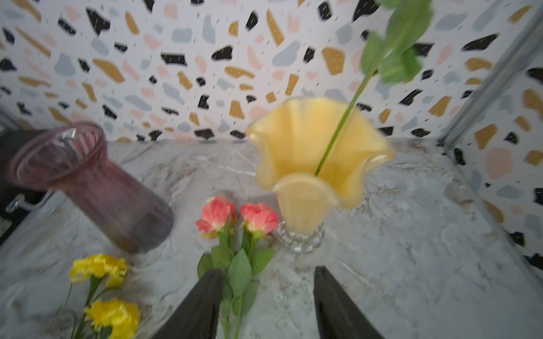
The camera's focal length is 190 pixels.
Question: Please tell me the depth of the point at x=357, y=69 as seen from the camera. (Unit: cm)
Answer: 41.1 centimetres

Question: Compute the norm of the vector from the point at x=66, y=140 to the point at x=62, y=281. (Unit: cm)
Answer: 26.1 centimetres

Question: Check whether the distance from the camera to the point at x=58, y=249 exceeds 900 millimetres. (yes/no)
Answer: No

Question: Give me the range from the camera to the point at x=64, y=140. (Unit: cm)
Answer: 25.6 centimetres

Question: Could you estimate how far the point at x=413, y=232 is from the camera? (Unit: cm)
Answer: 35.6 centimetres

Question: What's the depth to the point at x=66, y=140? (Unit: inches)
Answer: 10.1 inches

